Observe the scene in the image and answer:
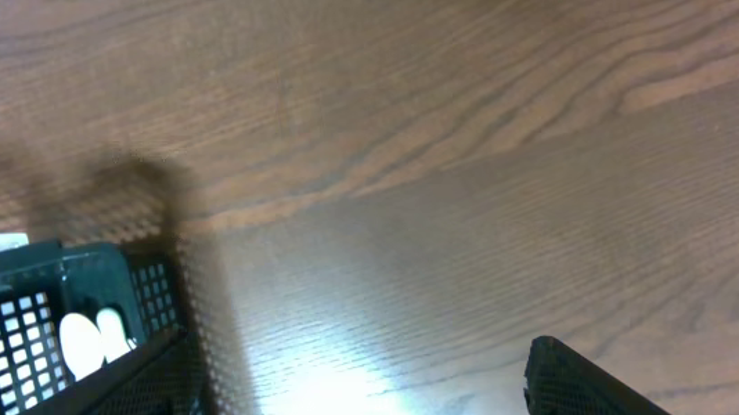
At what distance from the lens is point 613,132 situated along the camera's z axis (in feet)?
1.167

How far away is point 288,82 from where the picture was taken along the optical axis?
14.50 inches

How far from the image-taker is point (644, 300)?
0.358 m

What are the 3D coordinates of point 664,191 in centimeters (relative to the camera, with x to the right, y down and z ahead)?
(23.2, -1.3, 35.5)

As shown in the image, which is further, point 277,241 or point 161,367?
point 277,241

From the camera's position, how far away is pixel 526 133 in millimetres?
359

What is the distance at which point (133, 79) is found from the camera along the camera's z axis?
1.231 feet

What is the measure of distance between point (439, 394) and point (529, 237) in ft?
0.484

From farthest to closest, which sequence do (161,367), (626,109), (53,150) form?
(53,150), (626,109), (161,367)

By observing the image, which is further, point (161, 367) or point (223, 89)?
point (223, 89)

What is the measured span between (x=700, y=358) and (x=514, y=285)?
0.155 meters

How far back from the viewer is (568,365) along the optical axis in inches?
3.10

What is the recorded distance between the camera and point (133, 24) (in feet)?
1.226

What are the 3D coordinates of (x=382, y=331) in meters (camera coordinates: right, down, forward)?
(0.010, 0.101, 0.370)

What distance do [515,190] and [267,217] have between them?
203mm

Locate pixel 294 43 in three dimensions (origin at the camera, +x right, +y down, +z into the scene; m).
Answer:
(-0.062, -0.135, 0.367)

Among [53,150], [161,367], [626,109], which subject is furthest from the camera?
[53,150]

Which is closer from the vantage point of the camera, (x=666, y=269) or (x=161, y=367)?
(x=161, y=367)

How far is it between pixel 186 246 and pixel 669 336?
1.306ft

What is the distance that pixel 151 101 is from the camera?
0.375 metres

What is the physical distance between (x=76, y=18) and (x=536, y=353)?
447 millimetres

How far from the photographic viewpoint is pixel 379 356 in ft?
1.215

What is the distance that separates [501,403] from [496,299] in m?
0.085
